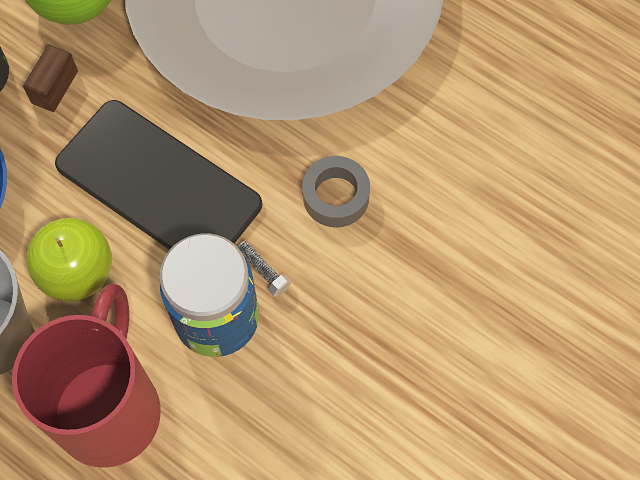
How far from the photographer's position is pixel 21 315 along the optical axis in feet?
2.416

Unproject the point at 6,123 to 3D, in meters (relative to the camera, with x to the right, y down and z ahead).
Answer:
(-0.247, -0.092, 0.860)

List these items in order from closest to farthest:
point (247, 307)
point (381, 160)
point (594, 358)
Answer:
point (247, 307), point (594, 358), point (381, 160)

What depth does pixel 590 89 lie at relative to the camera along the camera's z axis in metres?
0.868

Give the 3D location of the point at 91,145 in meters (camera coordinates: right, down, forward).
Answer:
(-0.176, -0.073, 0.843)

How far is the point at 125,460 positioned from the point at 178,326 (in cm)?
10.2

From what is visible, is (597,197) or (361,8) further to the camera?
(361,8)

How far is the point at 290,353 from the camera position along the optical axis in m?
0.789

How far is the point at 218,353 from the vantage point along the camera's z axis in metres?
0.774

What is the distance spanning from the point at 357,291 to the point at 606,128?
23.8 centimetres

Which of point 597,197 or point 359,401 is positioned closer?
point 359,401

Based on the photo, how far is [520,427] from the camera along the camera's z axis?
2.520 feet

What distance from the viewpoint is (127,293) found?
807 mm

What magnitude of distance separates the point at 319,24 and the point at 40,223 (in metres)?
0.273

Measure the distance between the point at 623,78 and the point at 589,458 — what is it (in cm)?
30.7

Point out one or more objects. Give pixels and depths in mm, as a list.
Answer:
- block [50,78]: 840 mm

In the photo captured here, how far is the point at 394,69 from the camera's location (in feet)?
2.790

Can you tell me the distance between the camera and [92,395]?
774mm
